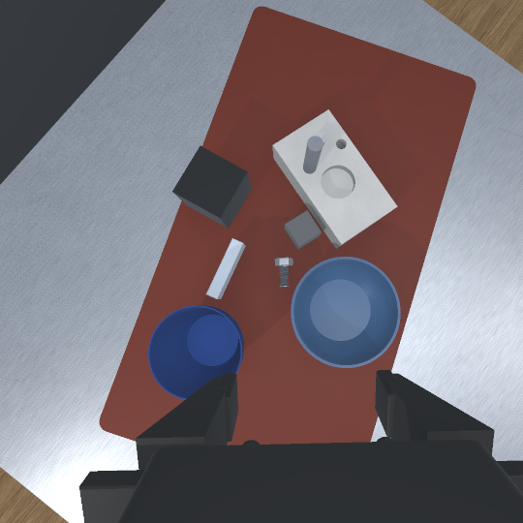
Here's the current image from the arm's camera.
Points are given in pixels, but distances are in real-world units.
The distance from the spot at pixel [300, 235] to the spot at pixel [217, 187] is 11 centimeters.
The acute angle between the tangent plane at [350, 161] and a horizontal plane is 0 deg.
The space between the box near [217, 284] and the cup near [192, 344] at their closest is 1 centimeter.
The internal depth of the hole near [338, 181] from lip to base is 1 centimeter.
